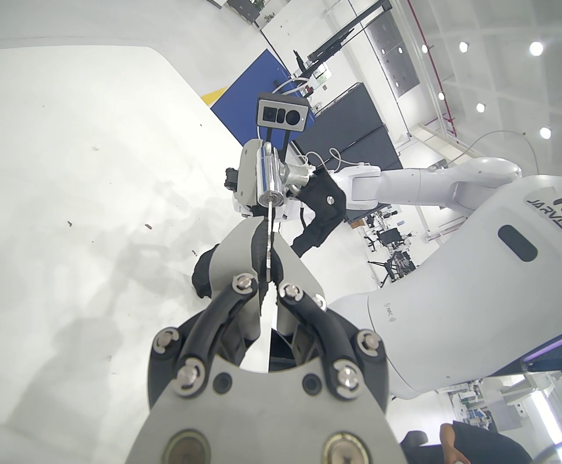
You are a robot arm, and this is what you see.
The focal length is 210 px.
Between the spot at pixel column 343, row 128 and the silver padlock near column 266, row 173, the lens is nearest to the silver padlock near column 266, row 173.
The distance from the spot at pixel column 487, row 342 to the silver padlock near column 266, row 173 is 0.40 metres.
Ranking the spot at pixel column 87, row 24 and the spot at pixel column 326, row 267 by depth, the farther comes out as the spot at pixel column 326, row 267.
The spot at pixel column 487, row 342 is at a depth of 0.28 metres.
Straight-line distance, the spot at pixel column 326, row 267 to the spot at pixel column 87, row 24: 3.14 metres.
